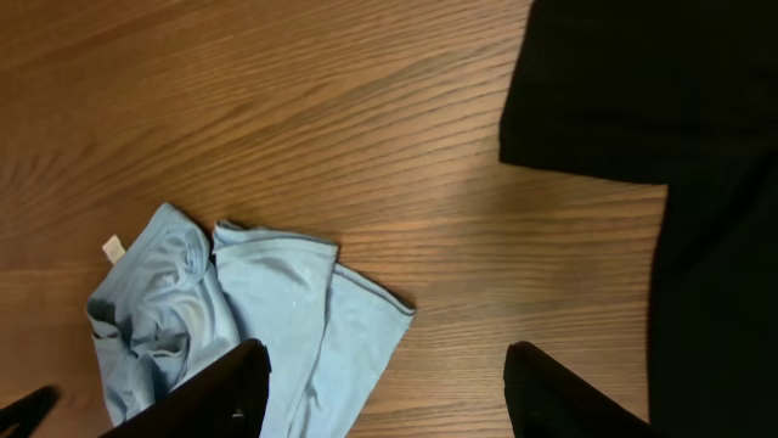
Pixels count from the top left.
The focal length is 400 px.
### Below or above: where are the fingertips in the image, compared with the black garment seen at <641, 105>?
below

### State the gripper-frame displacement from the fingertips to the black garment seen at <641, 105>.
6.4 inches to the right, then 1.3 inches up, then 7.3 inches forward

